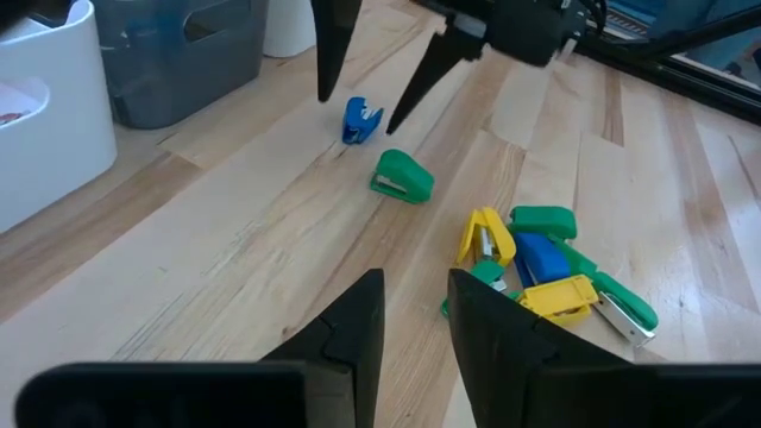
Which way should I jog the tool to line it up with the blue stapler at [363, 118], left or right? left
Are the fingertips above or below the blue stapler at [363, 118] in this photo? below
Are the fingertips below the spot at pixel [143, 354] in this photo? no
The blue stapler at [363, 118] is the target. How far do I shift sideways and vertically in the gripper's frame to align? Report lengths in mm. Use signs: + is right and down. (-25, -28)
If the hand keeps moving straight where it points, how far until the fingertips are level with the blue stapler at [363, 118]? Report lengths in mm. 186
